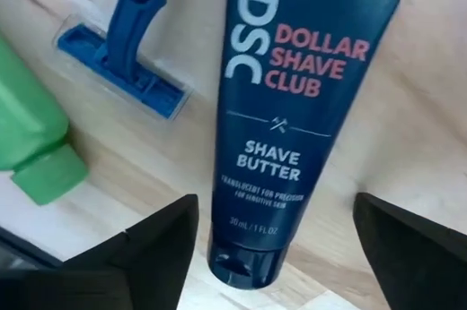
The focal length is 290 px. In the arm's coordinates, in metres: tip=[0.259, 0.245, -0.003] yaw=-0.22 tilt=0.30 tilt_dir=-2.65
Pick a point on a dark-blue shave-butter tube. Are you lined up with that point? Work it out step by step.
Dark-blue shave-butter tube: at (302, 43)
Where the gripper would land: (283, 210)
Error right in the image ≈ 0.002 m
Error up in the image ≈ 0.060 m
Image right, in the arm's axes = (cos(yaw), sin(yaw)) = (cos(-0.22), sin(-0.22)) = (0.976, -0.218)
Image up, in the arm's axes = (-sin(yaw), cos(yaw)) = (0.218, 0.976)
Move = error right * image right + error up * image up = 0.002 * (0.976, -0.218) + 0.060 * (0.218, 0.976) = (0.015, 0.058) m
Goal = tip + move = (0.259, 0.245) + (0.015, 0.058) = (0.274, 0.303) m
Length of the move = sqrt(0.015^2 + 0.058^2) = 0.060 m
Lined up (within 0.02 m)? 0.060 >= 0.02, so no
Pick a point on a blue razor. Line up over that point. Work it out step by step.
Blue razor: at (108, 55)
Where the gripper would land: (283, 210)
Error right in the image ≈ -0.055 m
Error up in the image ≈ 0.054 m
Image right, in the arm's axes = (cos(yaw), sin(yaw)) = (cos(-0.22), sin(-0.22)) = (0.976, -0.218)
Image up, in the arm's axes = (-sin(yaw), cos(yaw)) = (0.218, 0.976)
Move = error right * image right + error up * image up = -0.055 * (0.976, -0.218) + 0.054 * (0.218, 0.976) = (-0.042, 0.065) m
Goal = tip + move = (0.259, 0.245) + (-0.042, 0.065) = (0.217, 0.310) m
Length of the move = sqrt((-0.042)^2 + 0.065^2) = 0.077 m
Already lined up (within 0.02 m)? 0.077 >= 0.02, so no
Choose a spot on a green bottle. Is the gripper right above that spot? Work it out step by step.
Green bottle: at (18, 117)
Where the gripper would land: (283, 210)
Error right in the image ≈ -0.086 m
Error up in the image ≈ 0.036 m
Image right, in the arm's axes = (cos(yaw), sin(yaw)) = (cos(-0.22), sin(-0.22)) = (0.976, -0.218)
Image up, in the arm's axes = (-sin(yaw), cos(yaw)) = (0.218, 0.976)
Move = error right * image right + error up * image up = -0.086 * (0.976, -0.218) + 0.036 * (0.218, 0.976) = (-0.076, 0.054) m
Goal = tip + move = (0.259, 0.245) + (-0.076, 0.054) = (0.183, 0.299) m
Length of the move = sqrt((-0.076)^2 + 0.054^2) = 0.093 m
Lined up (within 0.02 m)? 0.093 >= 0.02, so no
